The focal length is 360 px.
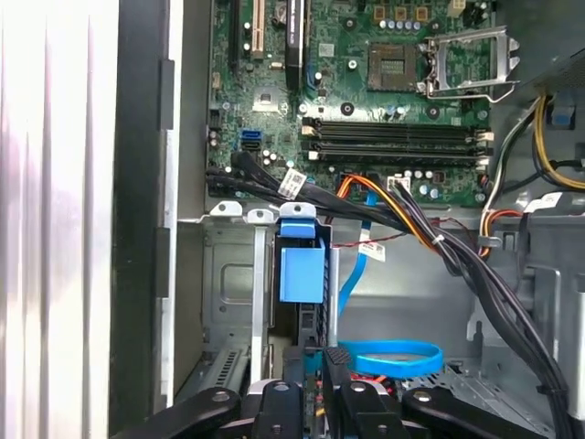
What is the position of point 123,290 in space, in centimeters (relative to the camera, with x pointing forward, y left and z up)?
(15.8, 7.3, -2.9)

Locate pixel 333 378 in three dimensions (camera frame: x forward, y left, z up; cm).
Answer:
(12.8, -1.5, -5.4)

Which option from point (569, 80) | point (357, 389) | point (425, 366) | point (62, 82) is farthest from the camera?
point (62, 82)

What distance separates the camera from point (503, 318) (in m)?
0.21

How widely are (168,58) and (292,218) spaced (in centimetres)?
9.2

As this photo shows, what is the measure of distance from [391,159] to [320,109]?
7.6 centimetres

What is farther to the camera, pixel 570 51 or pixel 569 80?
pixel 569 80

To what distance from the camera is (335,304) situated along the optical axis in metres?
0.19

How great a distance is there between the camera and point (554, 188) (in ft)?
1.02

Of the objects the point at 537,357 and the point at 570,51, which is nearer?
the point at 537,357

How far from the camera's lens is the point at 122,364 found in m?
0.16

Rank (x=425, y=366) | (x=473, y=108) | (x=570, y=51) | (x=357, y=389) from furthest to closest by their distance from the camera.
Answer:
1. (x=473, y=108)
2. (x=570, y=51)
3. (x=425, y=366)
4. (x=357, y=389)

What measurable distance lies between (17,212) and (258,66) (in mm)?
260

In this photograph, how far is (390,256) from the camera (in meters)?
0.34

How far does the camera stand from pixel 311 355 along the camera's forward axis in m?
0.17

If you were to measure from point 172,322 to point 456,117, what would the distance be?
285 millimetres

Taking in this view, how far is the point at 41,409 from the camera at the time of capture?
333 millimetres

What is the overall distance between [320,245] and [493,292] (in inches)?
4.94

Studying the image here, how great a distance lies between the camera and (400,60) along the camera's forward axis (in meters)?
0.31

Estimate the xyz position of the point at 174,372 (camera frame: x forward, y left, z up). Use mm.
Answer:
(168, 55, -69)

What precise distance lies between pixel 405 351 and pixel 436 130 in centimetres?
19.5

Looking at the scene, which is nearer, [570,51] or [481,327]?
[570,51]

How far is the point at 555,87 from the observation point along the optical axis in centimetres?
28.4
